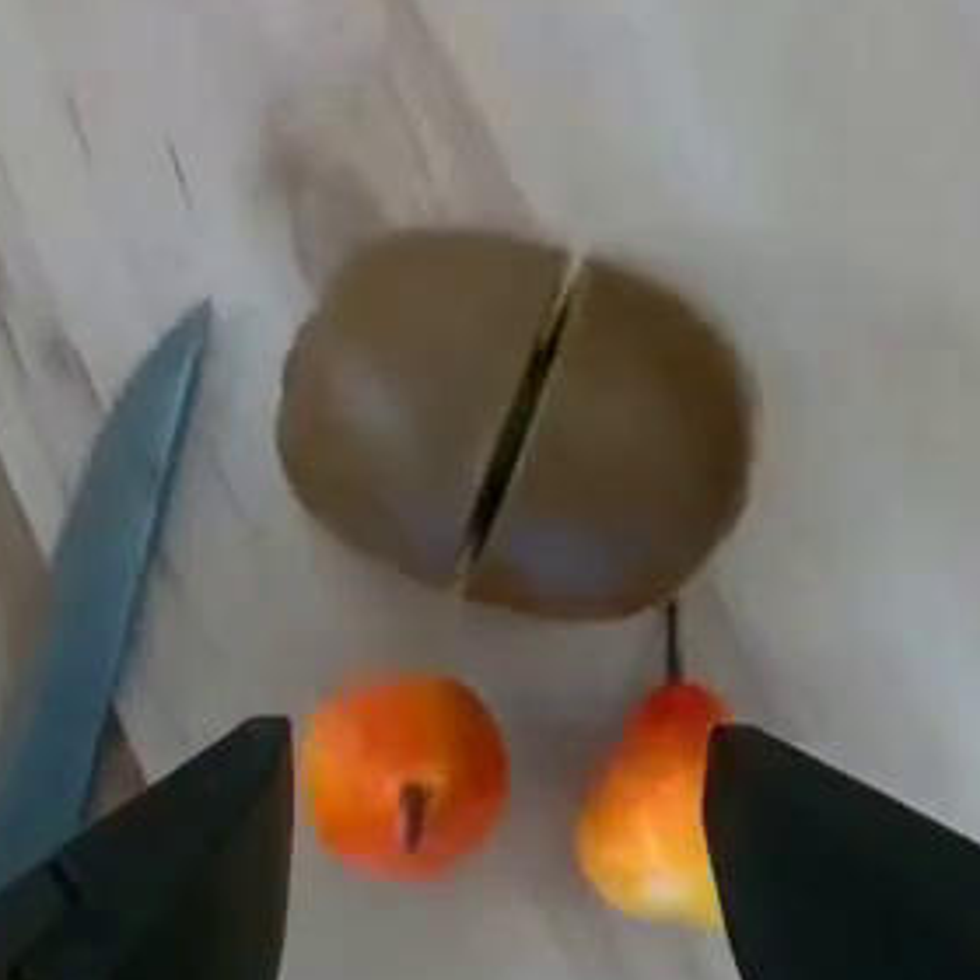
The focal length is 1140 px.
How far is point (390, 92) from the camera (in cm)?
18.9
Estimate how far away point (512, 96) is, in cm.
19.0
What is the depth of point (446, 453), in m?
0.145
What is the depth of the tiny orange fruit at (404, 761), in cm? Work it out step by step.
True size: about 2.9 cm
Endpoints: (404, 677), (404, 880)
Apparent size = 880 - 677 = 203 px
Distance = focal length * true size / apparent size = 1140 * 2.9 / 203 = 16.3 cm
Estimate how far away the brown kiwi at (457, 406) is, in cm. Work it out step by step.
True size: about 6.4 cm
Endpoints: (288, 358), (745, 489)
Apparent size = sqrt((745 - 288)^2 + (489 - 358)^2) = 475 px
Distance = focal length * true size / apparent size = 1140 * 6.4 / 475 = 15.4 cm
